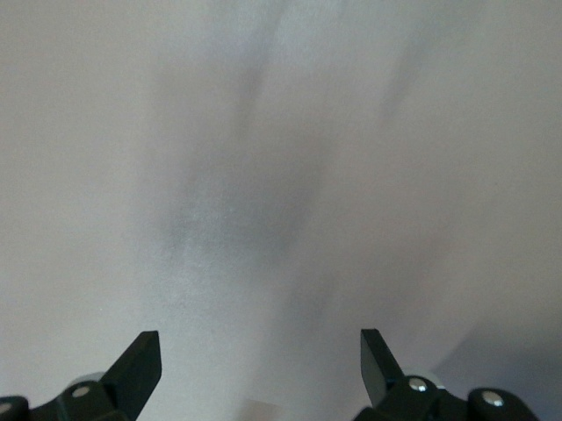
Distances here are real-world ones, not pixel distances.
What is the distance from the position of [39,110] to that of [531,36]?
0.326 metres

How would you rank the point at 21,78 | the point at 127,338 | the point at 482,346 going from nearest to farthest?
1. the point at 21,78
2. the point at 127,338
3. the point at 482,346

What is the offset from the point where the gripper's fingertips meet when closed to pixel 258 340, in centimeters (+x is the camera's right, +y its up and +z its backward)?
(-1.2, -6.2, -15.6)

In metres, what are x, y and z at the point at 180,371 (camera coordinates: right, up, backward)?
(-0.101, -0.158, -0.333)

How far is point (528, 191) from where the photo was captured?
264 millimetres

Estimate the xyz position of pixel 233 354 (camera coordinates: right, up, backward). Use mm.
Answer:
(-48, -138, -326)

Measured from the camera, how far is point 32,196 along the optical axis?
25.0cm

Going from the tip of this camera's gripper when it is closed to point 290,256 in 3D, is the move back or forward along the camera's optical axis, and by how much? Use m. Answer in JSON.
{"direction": "forward", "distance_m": 0.118}

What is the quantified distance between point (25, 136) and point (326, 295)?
0.849 ft

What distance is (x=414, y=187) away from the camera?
0.259 metres

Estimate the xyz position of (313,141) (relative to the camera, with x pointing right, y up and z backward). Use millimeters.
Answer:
(21, 50, -241)

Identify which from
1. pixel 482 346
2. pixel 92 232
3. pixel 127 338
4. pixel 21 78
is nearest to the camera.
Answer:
pixel 21 78

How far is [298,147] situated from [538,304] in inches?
10.81

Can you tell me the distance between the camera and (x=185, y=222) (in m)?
0.264

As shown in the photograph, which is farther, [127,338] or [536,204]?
[127,338]

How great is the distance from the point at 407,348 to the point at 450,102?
23.3cm

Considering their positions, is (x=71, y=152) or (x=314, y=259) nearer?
(x=71, y=152)

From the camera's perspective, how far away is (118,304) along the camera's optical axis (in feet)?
0.970

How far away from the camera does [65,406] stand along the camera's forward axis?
9.7 cm

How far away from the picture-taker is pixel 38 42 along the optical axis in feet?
0.682

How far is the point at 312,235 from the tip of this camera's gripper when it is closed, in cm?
12.2

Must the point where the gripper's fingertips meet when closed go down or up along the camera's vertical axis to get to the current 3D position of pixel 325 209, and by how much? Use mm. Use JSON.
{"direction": "up", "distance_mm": 62}

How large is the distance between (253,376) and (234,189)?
203 millimetres

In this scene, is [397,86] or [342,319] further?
[342,319]

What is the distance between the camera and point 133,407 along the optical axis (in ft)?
0.403

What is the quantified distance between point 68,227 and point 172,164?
0.100 m

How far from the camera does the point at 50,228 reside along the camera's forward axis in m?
0.262
